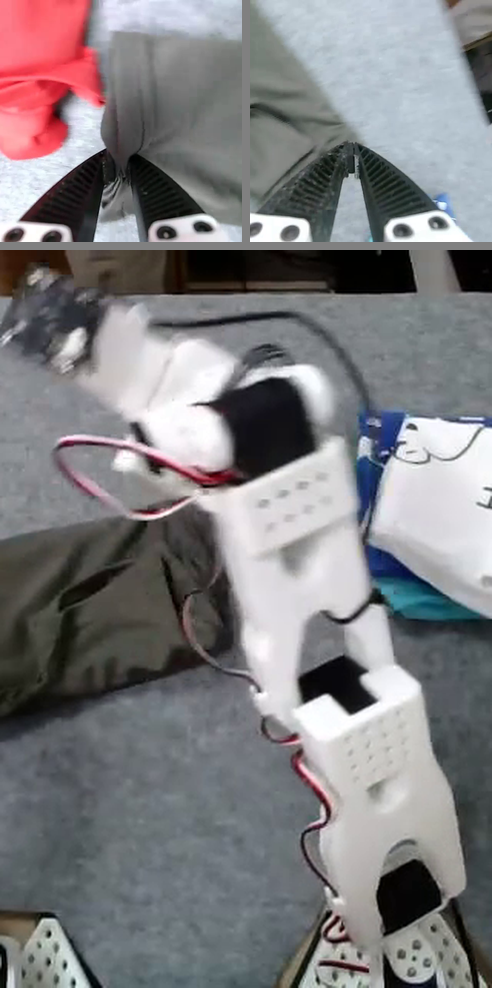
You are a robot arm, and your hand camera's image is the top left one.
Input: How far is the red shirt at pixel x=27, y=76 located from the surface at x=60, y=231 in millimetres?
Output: Approximately 59 mm
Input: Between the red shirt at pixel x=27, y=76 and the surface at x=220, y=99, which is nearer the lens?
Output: The red shirt at pixel x=27, y=76
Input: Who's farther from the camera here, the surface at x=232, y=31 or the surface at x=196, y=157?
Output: The surface at x=196, y=157
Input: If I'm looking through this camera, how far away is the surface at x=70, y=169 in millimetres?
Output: Approximately 180 mm
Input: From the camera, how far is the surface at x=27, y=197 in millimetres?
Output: Approximately 194 mm
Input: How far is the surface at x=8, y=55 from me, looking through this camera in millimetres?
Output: Approximately 90 mm
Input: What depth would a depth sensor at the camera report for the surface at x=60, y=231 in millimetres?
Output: Approximately 72 mm
